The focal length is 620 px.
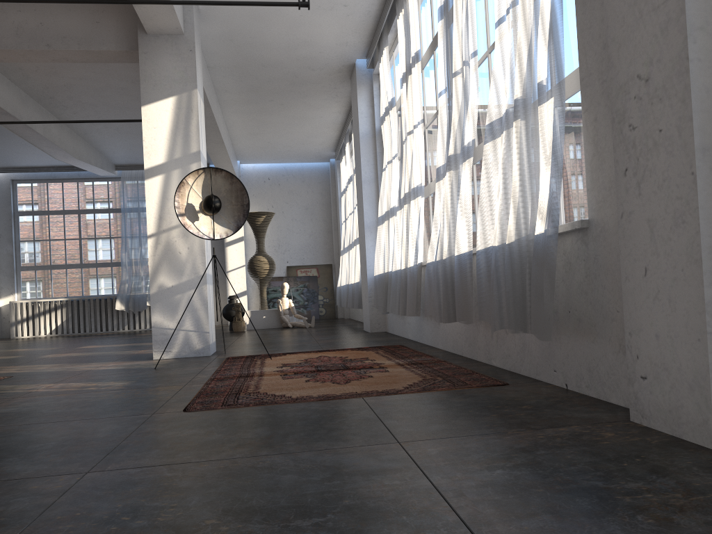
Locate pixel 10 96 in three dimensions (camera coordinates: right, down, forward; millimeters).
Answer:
(-5429, -2681, 8996)

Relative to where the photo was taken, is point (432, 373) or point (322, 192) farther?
point (322, 192)

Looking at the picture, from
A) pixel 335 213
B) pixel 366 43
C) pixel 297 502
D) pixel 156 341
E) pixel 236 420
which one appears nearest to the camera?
pixel 297 502

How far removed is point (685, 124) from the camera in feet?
6.68

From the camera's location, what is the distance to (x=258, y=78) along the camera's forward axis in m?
9.48

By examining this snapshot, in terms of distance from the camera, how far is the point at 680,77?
2051mm

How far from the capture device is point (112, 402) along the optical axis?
3.67m

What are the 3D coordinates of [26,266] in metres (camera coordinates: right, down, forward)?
(-8.40, -0.33, 14.56)

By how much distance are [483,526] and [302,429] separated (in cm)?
132

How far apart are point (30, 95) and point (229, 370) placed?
23.8ft

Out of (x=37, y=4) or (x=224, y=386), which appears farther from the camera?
(x=37, y=4)

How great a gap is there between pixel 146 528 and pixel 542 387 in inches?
91.5

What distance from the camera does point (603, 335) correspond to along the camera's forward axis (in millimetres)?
2879

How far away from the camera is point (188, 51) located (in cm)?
664

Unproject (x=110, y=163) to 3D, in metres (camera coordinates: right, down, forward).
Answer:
(-6.29, -2.72, 14.24)

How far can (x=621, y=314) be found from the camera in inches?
107

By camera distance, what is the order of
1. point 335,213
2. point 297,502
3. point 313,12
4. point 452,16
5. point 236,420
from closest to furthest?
1. point 297,502
2. point 236,420
3. point 452,16
4. point 313,12
5. point 335,213

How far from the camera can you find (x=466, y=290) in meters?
4.34

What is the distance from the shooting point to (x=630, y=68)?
7.66 ft

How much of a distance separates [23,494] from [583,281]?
248cm

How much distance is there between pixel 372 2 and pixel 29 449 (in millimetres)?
6251

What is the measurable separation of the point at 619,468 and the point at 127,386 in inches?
143
